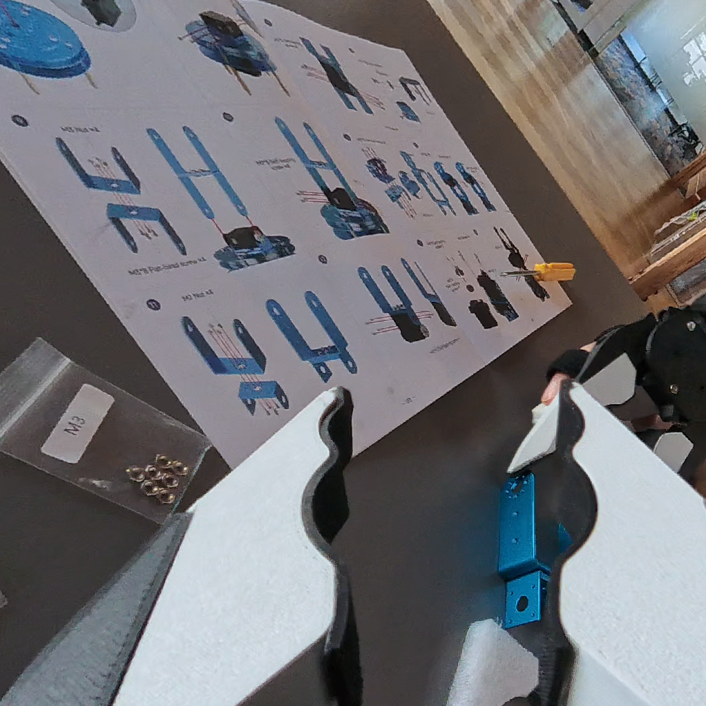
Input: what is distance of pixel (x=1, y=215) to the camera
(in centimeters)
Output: Close to 23 cm.
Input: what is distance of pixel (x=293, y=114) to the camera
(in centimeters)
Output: Close to 36 cm.
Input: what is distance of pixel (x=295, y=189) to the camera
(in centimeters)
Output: Close to 32 cm.
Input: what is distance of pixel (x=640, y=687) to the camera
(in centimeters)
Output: Close to 5 cm.
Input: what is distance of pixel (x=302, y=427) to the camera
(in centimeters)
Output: Close to 12 cm.
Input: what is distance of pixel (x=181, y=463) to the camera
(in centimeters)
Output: Close to 21 cm.
